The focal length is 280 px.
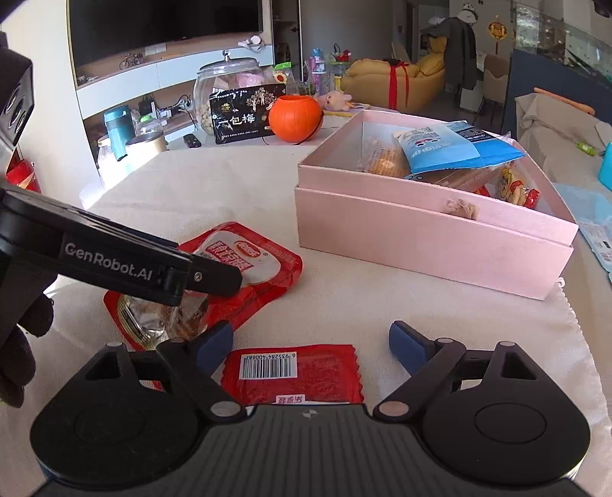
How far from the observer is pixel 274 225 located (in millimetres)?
243

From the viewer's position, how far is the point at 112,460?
3.2 centimetres

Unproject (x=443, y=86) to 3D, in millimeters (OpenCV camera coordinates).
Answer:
(926, -1189, 1568)

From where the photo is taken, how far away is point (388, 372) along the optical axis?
0.138 metres

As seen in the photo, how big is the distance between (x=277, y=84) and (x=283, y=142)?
0.690 ft

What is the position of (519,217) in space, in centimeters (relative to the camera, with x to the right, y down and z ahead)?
(12.7, -2.4, 13.7)

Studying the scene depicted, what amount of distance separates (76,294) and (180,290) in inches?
6.45

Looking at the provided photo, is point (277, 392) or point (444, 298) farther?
point (444, 298)

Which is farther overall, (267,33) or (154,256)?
(267,33)

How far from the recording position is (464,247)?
16.4 cm

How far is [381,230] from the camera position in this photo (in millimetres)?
183

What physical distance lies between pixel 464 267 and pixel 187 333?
17.6cm

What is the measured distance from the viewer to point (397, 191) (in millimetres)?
163

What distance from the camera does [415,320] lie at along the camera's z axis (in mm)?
162

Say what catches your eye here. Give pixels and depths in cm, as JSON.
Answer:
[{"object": "smaller red packet", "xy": [293, 377], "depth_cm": 12.1}]

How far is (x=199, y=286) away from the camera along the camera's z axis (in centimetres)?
13.6

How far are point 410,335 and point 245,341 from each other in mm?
93

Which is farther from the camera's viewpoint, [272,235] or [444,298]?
[272,235]
